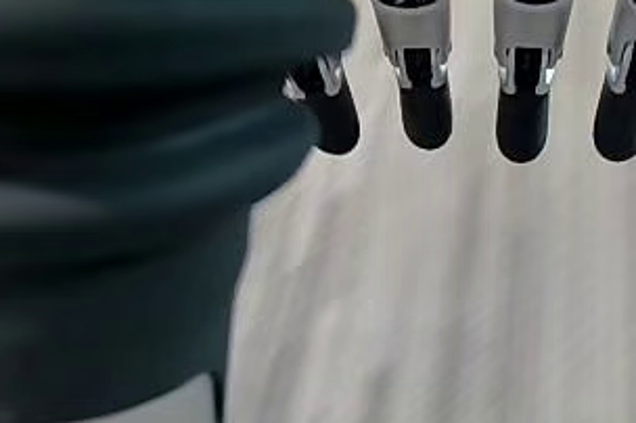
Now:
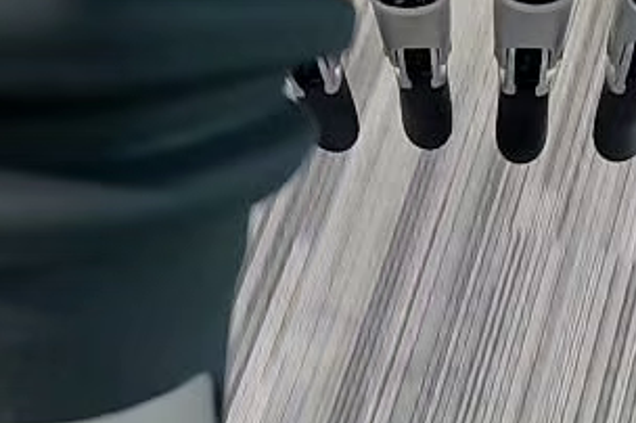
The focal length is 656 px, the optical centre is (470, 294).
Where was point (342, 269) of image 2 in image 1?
out of view
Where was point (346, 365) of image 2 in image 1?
out of view
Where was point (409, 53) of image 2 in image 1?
on the gripper
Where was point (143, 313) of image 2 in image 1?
on the gripper
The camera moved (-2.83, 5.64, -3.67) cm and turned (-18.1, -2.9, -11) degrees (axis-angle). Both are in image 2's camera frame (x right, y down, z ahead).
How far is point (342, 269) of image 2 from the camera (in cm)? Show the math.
Match in image 1: out of view, so can't triangulate
Depth by eye ≈ 60.5 cm
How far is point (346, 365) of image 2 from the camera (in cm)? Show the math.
Match in image 1: out of view, so can't triangulate
Depth by eye ≈ 57.8 cm
